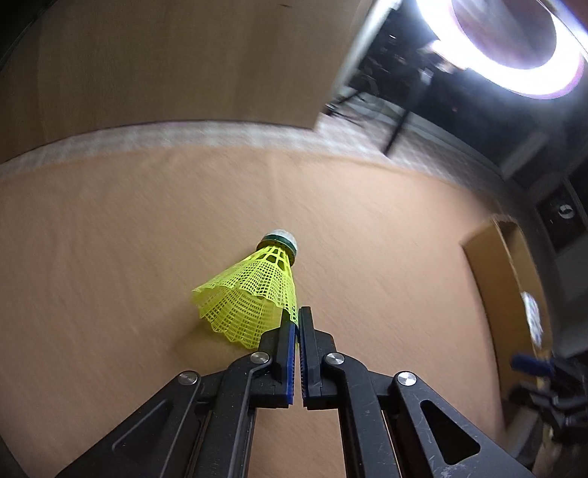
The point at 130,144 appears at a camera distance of 187 millimeters.
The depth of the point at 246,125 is 250 millimeters.
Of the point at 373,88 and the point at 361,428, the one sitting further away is the point at 373,88.
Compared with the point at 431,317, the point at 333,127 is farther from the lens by 115 millimeters.
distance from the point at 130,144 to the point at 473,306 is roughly 443 millimeters
